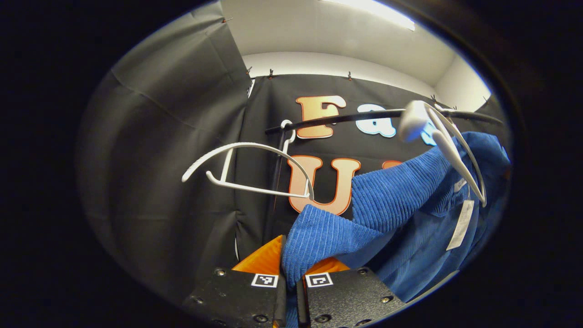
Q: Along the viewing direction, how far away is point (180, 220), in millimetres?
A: About 350 mm.
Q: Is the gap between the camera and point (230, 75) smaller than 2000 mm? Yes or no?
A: yes
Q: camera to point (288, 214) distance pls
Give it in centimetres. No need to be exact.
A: Around 64 cm.
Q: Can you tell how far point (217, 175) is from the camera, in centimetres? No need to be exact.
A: Roughly 57 cm.
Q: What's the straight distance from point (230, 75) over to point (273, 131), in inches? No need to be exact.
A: Somewhere around 25 in.
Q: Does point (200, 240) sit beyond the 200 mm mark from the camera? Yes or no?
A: yes
